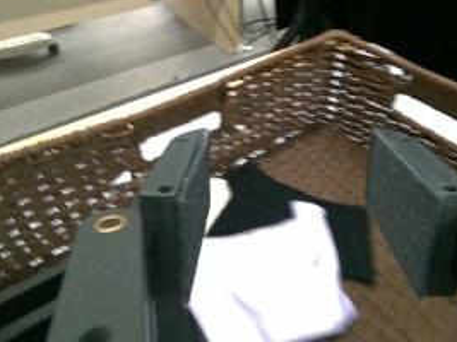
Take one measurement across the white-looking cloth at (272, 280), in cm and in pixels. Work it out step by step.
Physical size ≈ 11.4 cm
Opposite edges: (191, 306), (340, 260)
Apparent size = √((340 - 191)² + (306 - 260)²) = 156 px
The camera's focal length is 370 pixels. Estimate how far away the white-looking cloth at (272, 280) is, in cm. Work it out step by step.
Depth = focal length × physical size / apparent size = 370 × 11.4 / 156 = 27.0 cm
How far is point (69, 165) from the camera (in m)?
0.266
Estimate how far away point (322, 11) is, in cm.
154.6
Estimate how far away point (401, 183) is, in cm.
8.5
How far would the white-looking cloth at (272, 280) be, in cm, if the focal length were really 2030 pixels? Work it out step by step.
Depth = focal length × physical size / apparent size = 2030 × 11.4 / 156 = 148.3 cm
